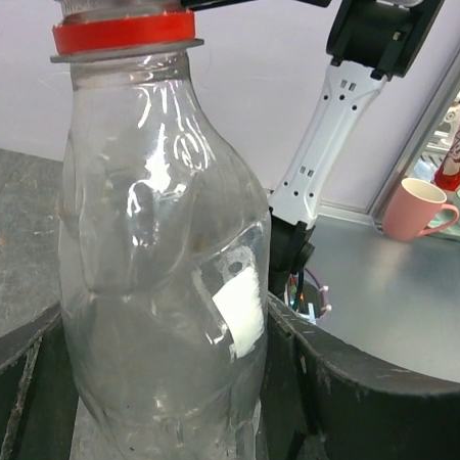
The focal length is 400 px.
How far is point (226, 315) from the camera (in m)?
0.099
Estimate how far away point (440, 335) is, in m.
0.610
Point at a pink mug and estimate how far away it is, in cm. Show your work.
Position in the image: (417, 199)
Opposite edges: (391, 200), (446, 227)
Size in the image = √((446 - 391)² + (227 - 200)²) = 61 px
Physical size ≈ 11.8 cm
Distance = focal length · physical size / size in the image = 400 · 11.8 / 61 = 77.4 cm
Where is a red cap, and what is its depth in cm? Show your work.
Position in the image: (170, 26)
Opposite edges: (55, 40), (194, 24)
Size in the image = √((194 - 55)² + (40 - 24)²) = 140 px
Physical size ≈ 3.2 cm
Distance = focal length · physical size / size in the image = 400 · 3.2 / 140 = 9.1 cm
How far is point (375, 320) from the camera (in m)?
0.615
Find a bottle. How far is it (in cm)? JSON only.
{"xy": [165, 230], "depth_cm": 9.1}
